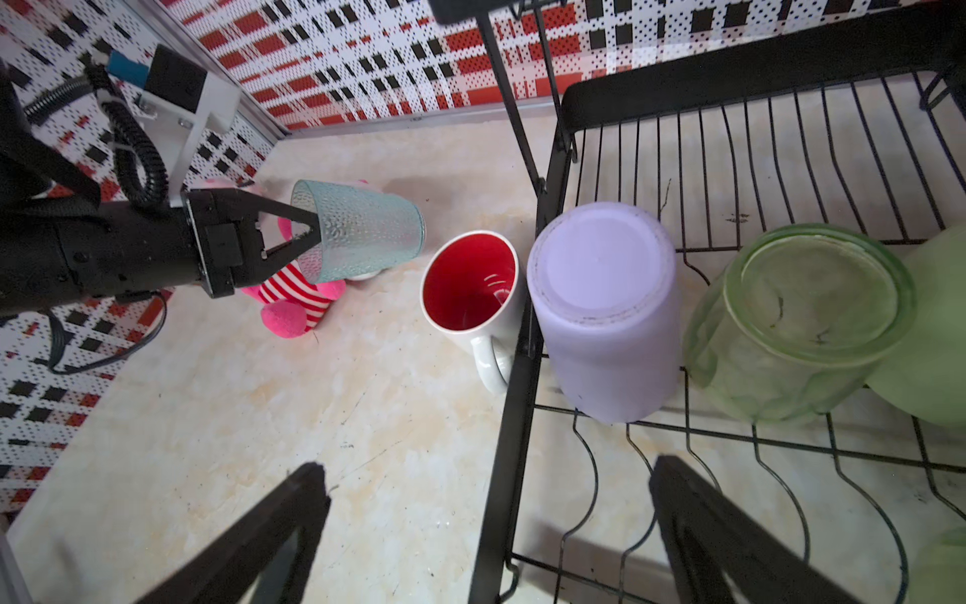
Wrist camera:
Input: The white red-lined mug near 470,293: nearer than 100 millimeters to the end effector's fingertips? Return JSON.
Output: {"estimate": false}
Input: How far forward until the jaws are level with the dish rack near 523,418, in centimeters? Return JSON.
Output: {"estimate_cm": 10.9}
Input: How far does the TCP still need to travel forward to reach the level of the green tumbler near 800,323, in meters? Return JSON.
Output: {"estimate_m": 0.065}
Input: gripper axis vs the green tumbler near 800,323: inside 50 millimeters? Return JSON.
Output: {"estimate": false}
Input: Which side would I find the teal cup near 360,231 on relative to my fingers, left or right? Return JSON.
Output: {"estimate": "left"}
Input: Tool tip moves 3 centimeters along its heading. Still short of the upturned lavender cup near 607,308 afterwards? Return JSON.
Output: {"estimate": true}
